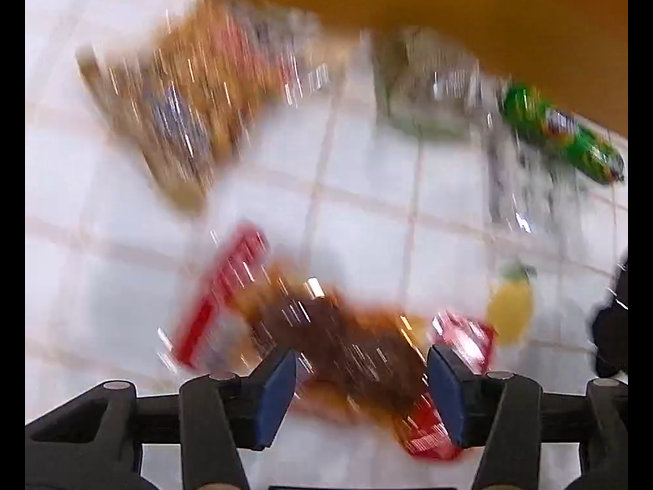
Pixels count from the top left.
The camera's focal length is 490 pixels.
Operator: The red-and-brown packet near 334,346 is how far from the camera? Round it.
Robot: ~17cm
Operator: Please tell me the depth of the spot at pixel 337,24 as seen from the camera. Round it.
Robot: ~23cm
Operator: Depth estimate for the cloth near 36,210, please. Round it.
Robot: ~18cm
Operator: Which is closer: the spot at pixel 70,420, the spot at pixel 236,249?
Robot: The spot at pixel 70,420
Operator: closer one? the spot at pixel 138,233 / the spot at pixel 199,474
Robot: The spot at pixel 199,474
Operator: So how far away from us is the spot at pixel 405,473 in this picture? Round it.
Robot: ~19cm
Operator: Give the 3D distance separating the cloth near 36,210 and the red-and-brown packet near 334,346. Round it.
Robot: ~14cm
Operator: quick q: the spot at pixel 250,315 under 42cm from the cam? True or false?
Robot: True
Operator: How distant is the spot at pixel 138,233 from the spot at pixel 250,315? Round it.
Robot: ~6cm
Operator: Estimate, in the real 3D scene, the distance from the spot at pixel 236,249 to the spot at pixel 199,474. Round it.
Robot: ~13cm
